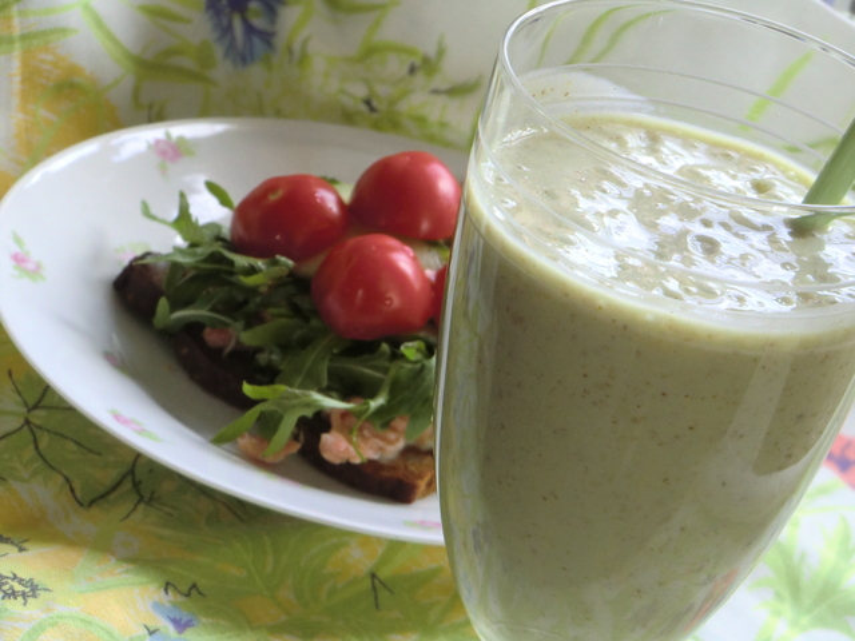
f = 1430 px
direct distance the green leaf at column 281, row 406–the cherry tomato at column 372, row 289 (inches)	1.7
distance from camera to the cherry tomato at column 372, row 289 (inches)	14.4
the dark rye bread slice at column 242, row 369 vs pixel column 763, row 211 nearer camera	pixel column 763, row 211
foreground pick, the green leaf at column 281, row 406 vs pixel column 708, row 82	pixel column 708, row 82
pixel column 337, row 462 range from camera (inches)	13.6
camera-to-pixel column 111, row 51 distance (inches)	18.2
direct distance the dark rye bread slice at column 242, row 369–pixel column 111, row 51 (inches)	5.7
